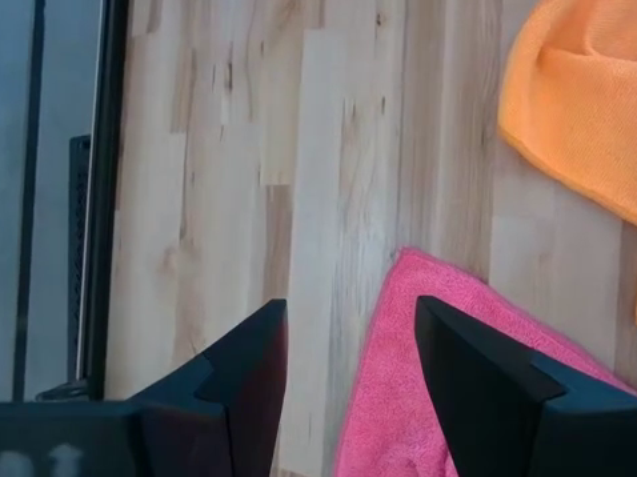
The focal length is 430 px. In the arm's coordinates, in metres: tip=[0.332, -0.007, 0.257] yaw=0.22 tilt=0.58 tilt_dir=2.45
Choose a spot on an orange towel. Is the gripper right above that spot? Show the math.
Orange towel: at (615, 117)
Where the gripper would land: (442, 295)
Gap right in the picture ≈ 0.123 m
Gap up in the picture ≈ 0.125 m
Picture right, in the arm's axes = (cos(yaw), sin(yaw)) = (cos(0.22), sin(0.22)) = (0.976, 0.218)
Picture up, in the arm's axes = (-sin(yaw), cos(yaw)) = (-0.218, 0.976)
Move = gap right × picture right + gap up × picture up = 0.123 × (0.976, 0.218) + 0.125 × (-0.218, 0.976) = (0.093, 0.149) m
Goal = tip + move = (0.332, -0.007) + (0.093, 0.149) = (0.425, 0.142) m
Length of the move = √(0.093² + 0.149²) = 0.176 m
Lined up (within 0.02 m)? 0.176 ≥ 0.02, so no
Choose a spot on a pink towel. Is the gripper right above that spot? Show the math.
Pink towel: at (392, 439)
Where the gripper would land: (442, 295)
Gap right in the picture ≈ -0.045 m
Gap up in the picture ≈ -0.121 m
Picture right, in the arm's axes = (cos(yaw), sin(yaw)) = (cos(0.22), sin(0.22)) = (0.976, 0.218)
Picture up, in the arm's axes = (-sin(yaw), cos(yaw)) = (-0.218, 0.976)
Move = gap right × picture right + gap up × picture up = -0.045 × (0.976, 0.218) + (-0.121) × (-0.218, 0.976) = (-0.018, -0.128) m
Goal = tip + move = (0.332, -0.007) + (-0.018, -0.128) = (0.314, -0.135) m
Length of the move = √((-0.018)² + (-0.128)²) = 0.129 m
Lined up (within 0.02 m)? 0.129 ≥ 0.02, so no
